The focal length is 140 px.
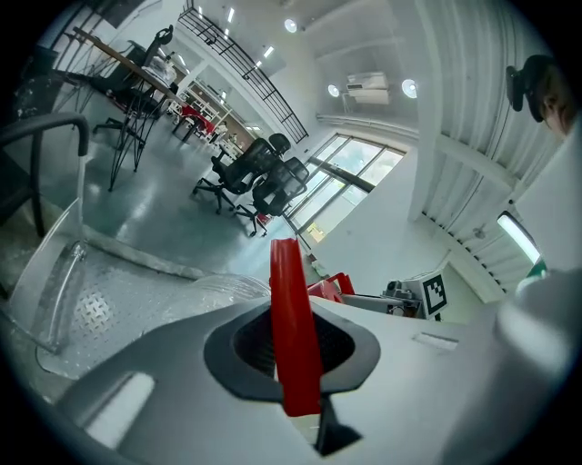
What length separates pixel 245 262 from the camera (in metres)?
1.247

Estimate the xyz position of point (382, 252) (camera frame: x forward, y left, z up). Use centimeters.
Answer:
(257.6, -198.9, -53.0)

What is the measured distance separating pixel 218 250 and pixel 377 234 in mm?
3098

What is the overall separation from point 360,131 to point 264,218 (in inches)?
196.42

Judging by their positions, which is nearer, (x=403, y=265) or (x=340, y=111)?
(x=403, y=265)

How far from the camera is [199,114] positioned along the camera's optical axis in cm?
203.6

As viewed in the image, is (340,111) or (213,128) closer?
(213,128)

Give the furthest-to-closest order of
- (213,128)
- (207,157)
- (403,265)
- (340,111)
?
(340,111)
(207,157)
(213,128)
(403,265)

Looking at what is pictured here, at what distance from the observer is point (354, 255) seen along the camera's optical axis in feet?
9.525

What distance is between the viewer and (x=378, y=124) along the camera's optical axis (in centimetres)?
345.5

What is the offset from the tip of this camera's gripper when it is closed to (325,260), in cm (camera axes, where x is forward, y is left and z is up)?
(314.5, -87.5, -73.4)

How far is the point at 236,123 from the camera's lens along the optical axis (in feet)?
18.020

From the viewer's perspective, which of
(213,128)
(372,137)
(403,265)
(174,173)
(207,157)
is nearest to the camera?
(174,173)

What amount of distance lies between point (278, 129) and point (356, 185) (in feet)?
13.330

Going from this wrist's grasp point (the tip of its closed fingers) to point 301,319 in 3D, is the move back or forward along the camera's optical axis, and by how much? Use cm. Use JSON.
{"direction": "back", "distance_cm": 3.9}

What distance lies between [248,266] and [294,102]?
6.768 metres

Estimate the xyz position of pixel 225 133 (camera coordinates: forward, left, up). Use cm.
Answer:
(553.4, 310.1, 458.6)

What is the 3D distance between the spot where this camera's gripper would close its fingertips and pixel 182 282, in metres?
0.950

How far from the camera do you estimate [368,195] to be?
10.666ft

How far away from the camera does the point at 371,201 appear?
124.10 inches

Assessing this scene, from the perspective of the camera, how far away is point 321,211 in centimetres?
432.6

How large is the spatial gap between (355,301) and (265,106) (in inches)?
254.55

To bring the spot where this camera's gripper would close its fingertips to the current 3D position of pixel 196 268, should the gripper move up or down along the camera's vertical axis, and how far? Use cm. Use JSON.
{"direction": "down", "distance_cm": 20.6}

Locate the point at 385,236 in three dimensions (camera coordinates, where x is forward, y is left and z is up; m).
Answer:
(2.667, -2.118, -0.186)

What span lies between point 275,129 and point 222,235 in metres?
5.757

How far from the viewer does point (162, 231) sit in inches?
28.17

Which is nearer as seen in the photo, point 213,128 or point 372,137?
point 213,128
